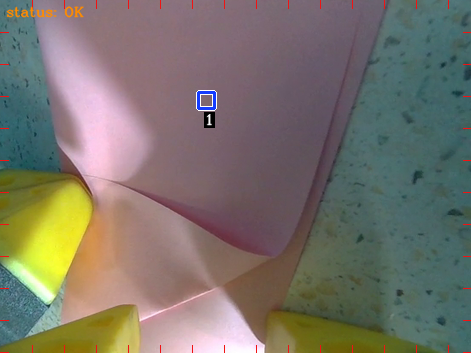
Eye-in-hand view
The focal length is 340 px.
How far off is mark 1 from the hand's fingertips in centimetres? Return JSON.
{"answer_cm": 6}
